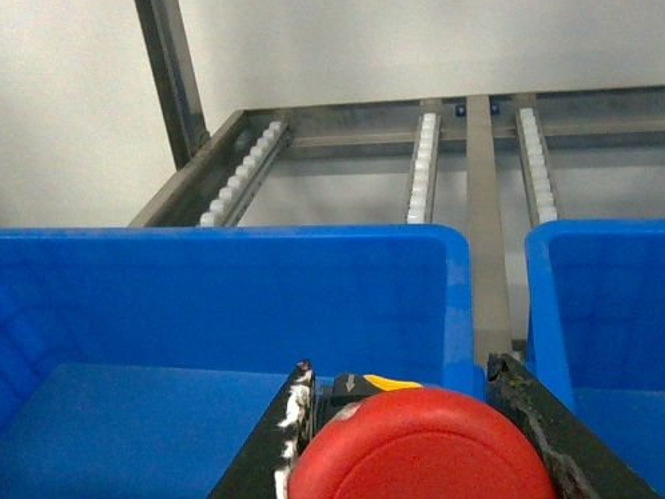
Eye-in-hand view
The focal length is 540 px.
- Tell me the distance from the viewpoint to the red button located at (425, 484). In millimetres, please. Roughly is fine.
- Around 65 mm.
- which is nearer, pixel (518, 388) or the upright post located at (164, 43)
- Pixel (518, 388).
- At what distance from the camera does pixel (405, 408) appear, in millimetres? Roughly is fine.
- Around 69 mm.
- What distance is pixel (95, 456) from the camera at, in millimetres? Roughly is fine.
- Around 452 mm.
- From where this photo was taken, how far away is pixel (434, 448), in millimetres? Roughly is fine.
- Around 66 mm.
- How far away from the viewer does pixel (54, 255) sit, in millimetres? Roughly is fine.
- Around 454 mm.
